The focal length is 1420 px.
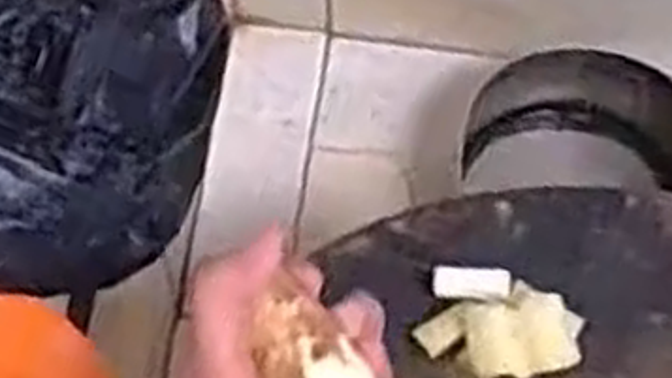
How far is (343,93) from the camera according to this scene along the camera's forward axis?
1.03 meters

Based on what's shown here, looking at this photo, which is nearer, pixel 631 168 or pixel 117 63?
pixel 117 63

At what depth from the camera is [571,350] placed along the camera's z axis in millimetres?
587

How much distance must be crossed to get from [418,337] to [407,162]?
423mm

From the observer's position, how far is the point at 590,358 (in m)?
0.59

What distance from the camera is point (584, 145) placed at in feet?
3.16

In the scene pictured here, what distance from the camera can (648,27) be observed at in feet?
3.20

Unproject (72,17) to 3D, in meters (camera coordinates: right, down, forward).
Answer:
(-0.117, -0.076, 0.622)

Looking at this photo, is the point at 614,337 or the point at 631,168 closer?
the point at 614,337

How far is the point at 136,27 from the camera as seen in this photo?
65.4 cm

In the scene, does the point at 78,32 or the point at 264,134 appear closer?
the point at 78,32

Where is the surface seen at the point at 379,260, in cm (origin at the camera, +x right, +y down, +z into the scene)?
(1.8, 3.0, 61.4)

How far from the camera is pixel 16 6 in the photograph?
24.65 inches

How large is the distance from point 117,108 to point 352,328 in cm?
22.6

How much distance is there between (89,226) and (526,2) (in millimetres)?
464

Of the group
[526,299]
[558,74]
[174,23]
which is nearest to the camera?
[526,299]

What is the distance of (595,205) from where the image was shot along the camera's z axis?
24.72 inches

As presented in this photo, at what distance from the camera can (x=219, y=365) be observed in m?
0.43

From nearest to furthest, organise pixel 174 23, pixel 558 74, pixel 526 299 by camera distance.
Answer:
pixel 526 299 → pixel 174 23 → pixel 558 74

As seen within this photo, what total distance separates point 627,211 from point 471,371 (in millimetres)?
104

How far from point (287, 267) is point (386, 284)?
0.16 metres

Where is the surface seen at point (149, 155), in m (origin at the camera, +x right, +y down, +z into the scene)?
(-0.085, -0.015, 0.641)

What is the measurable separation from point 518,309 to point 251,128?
0.45 metres
